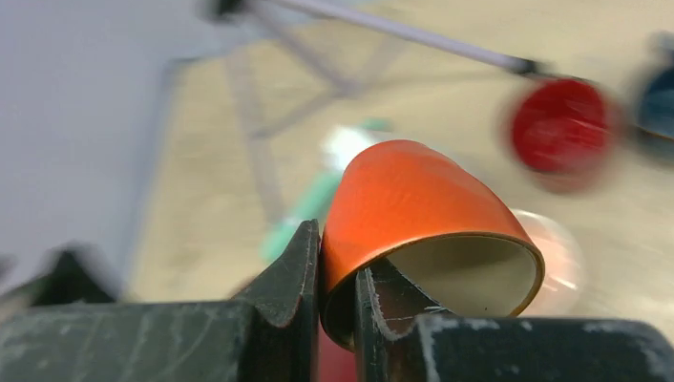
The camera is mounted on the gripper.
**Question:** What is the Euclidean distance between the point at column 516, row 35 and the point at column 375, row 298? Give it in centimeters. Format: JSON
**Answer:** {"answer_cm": 50.0}

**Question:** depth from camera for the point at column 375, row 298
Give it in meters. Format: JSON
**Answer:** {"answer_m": 0.082}

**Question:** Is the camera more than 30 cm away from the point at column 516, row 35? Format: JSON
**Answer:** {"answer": true}

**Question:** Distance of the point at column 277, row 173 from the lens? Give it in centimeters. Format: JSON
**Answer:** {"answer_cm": 66.7}

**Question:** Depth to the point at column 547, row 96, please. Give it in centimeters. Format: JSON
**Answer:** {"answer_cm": 36.9}

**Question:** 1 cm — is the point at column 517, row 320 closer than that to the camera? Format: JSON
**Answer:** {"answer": false}

